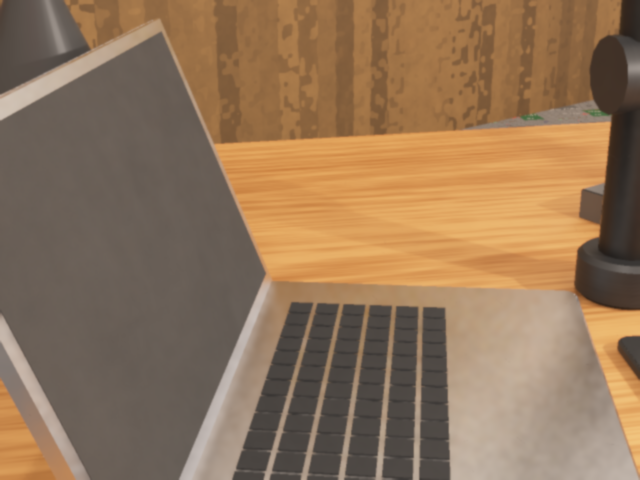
Input: Where along the depth axis is point [312, 175], counting from the camera? Round it.
Output: approx. 101 cm
Input: What depth does the camera see the laptop at [238, 354] at? Round it.
Output: approx. 60 cm
Input: I need the actual distance from the laptop at [238, 354] to point [312, 175], not the on-screen one. Round it.
Output: approx. 44 cm
Input: Along the viewing direction, how far away is point [575, 109]? Round it.
Output: approx. 396 cm
